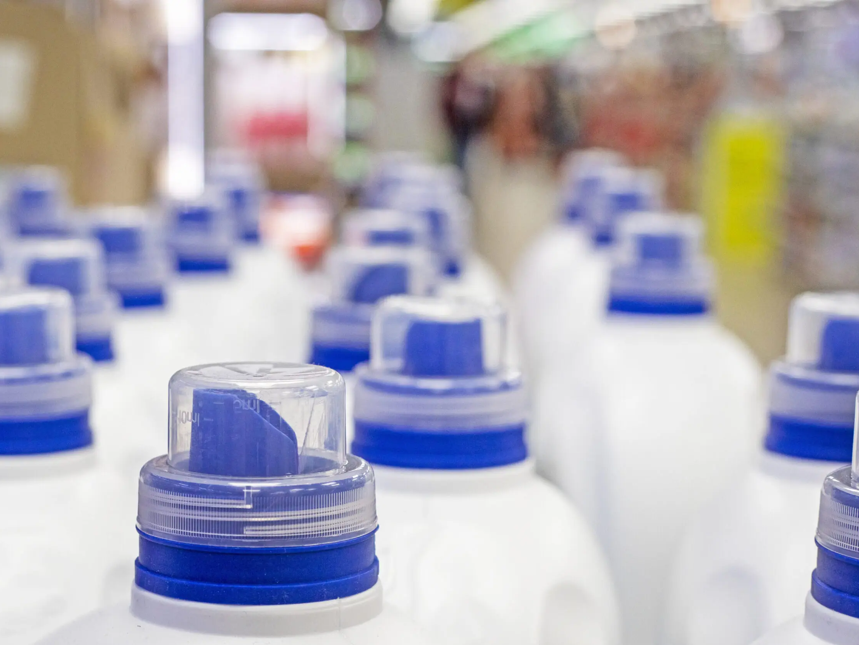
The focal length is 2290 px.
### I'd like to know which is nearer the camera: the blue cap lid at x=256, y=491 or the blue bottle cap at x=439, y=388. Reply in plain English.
Should be the blue cap lid.

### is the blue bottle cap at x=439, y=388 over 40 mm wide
yes

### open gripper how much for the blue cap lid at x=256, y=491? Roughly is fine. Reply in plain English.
68 mm, roughly.

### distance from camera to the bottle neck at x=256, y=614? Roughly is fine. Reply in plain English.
Somewhere near 664 mm.

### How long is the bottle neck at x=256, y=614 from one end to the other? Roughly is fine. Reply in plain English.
I make the bottle neck at x=256, y=614 about 72 mm.

